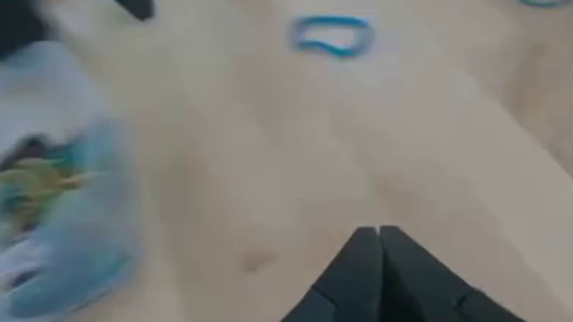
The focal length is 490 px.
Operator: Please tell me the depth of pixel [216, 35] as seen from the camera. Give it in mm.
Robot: 463
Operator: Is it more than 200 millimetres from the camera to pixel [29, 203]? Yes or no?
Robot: Yes
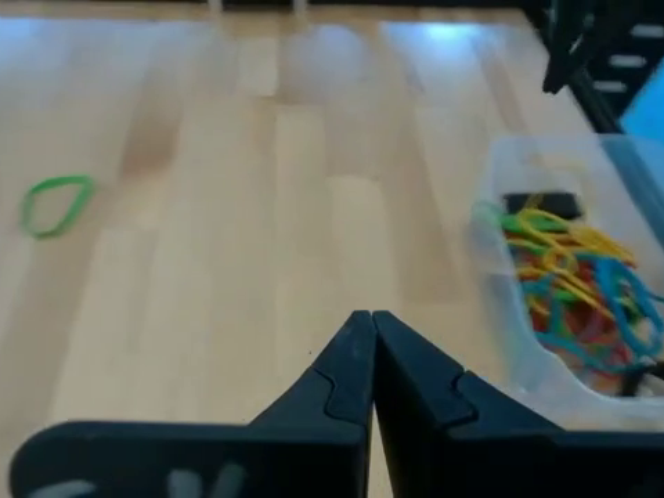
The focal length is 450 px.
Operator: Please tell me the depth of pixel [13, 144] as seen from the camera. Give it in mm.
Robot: 398
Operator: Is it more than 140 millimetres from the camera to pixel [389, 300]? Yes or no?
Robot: Yes
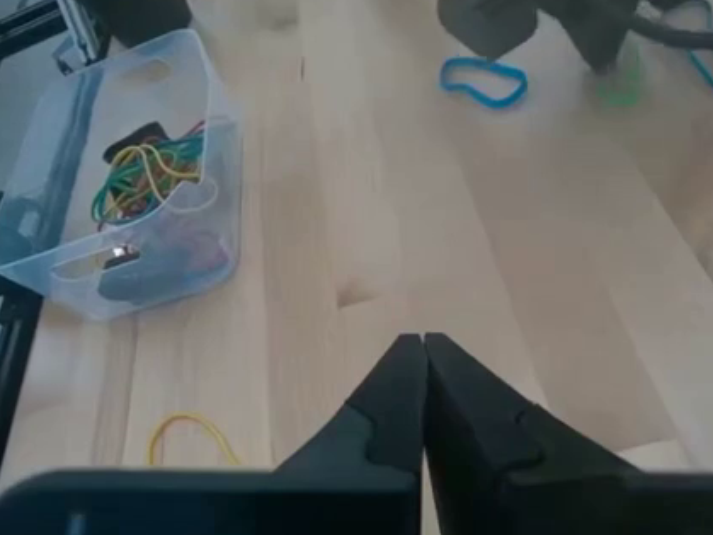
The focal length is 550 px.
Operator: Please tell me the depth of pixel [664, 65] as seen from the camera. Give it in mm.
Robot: 357
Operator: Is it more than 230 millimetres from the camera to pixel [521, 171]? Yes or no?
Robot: Yes
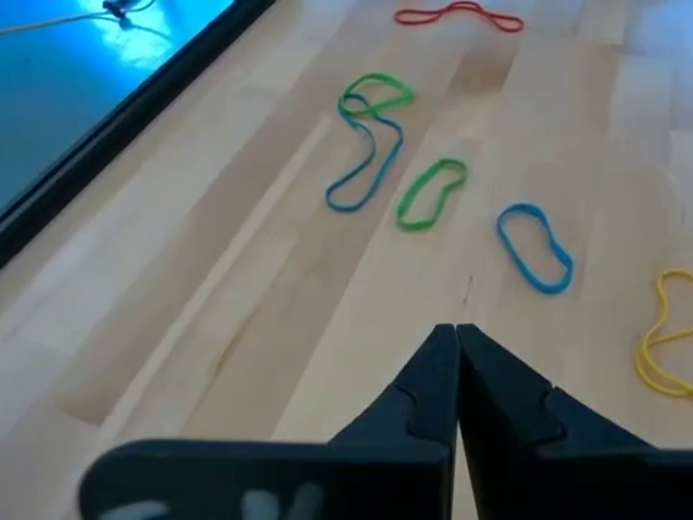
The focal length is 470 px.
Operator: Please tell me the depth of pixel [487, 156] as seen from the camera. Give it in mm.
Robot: 354
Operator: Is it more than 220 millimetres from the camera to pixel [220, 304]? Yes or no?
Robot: Yes
